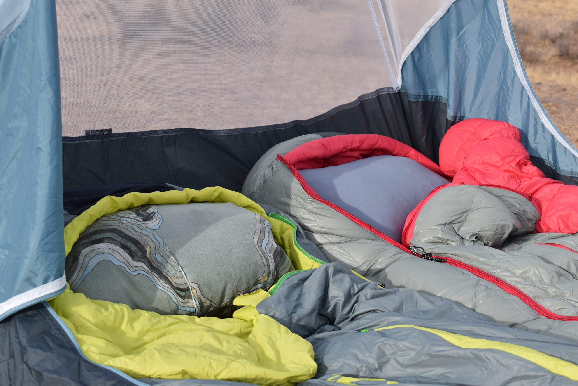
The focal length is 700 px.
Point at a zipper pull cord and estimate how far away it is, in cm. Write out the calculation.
Position in the image: (424, 254)
Opposite edges: (408, 247), (444, 262)
Size in pixels = sqrt((444 - 408)^2 + (262 - 247)^2) = 39 px
Actual size ≈ 8.2 cm
Distance from the camera = focal length * actual size / size in pixels = 700 * 8.2 / 39 = 147.2 cm
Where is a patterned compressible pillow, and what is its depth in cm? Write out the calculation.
Position in the image: (177, 258)
Opposite edges: (66, 263), (286, 254)
Size in pixels = sqrt((286 - 66)^2 + (263 - 254)^2) = 220 px
Actual size ≈ 38.2 cm
Distance from the camera = focal length * actual size / size in pixels = 700 * 38.2 / 220 = 121.5 cm
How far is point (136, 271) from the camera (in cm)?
118.3
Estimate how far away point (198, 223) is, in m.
1.284
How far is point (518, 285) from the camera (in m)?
1.315
